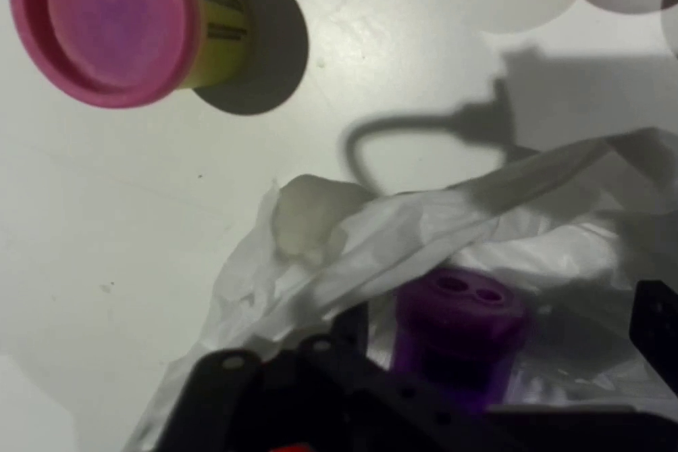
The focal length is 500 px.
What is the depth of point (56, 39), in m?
0.14
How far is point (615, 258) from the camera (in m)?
0.18
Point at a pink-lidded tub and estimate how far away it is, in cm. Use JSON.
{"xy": [109, 36], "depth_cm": 13.5}
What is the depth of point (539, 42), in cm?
16.6
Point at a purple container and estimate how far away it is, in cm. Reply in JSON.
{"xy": [458, 327], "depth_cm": 15.2}
